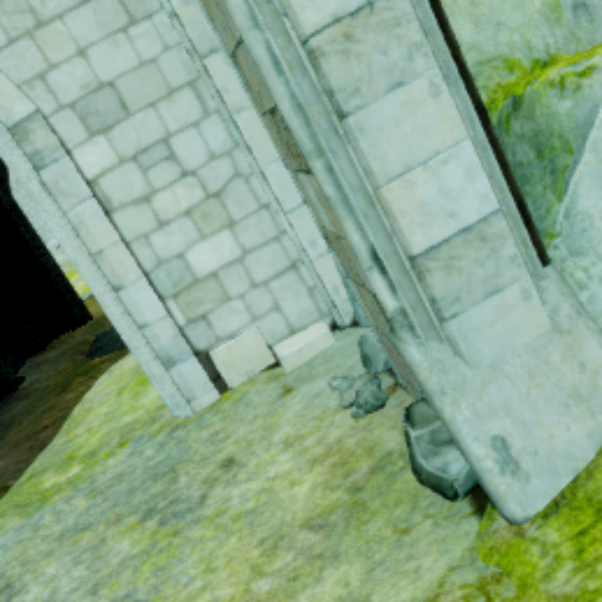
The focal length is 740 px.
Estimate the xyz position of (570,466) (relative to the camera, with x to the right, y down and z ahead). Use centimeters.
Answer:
(129, 80, 343)

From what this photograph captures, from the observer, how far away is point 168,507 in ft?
19.2

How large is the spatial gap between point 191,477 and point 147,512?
46 centimetres

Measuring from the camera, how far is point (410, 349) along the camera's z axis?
3.78m

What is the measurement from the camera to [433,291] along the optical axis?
357 cm

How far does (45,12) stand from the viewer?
23.0 feet

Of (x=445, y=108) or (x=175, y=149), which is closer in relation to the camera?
(x=445, y=108)

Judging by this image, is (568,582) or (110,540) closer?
(568,582)

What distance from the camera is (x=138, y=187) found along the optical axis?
24.2ft

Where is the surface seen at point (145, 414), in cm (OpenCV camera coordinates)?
(-186, 141, 898)

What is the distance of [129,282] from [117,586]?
10.7ft

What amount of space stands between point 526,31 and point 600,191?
1.43m

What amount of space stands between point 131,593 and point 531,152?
378 centimetres

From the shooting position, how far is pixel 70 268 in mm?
35771

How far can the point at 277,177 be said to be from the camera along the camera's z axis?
23.8ft

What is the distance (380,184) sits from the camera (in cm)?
345

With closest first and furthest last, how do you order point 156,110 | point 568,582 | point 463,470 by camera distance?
point 568,582 → point 463,470 → point 156,110

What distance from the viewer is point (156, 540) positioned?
539 centimetres

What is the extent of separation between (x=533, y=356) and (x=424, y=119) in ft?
4.17

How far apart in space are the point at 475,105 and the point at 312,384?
359 centimetres

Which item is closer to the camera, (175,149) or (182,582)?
(182,582)

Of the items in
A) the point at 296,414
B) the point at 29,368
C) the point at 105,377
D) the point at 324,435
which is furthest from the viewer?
the point at 29,368

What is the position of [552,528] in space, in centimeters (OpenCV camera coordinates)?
(115, 105, 326)
